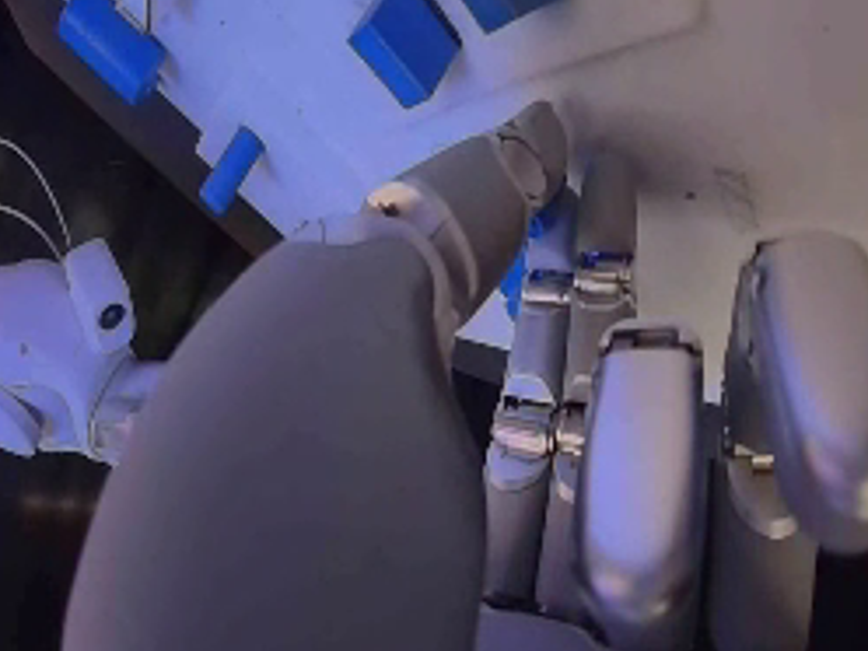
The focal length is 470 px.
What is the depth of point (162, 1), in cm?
15.7
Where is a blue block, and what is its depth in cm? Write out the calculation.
Position in the image: (404, 33)
Endpoints: (375, 2), (440, 80)
Size in pixels = √((440 − 375)² + (80 − 2)²) = 102 px
True size ≈ 2.1 cm
Distance from the camera = focal length × true size / size in pixels = 470 × 2.1 / 102 = 9.7 cm
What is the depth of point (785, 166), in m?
0.091
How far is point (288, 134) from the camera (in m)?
0.211
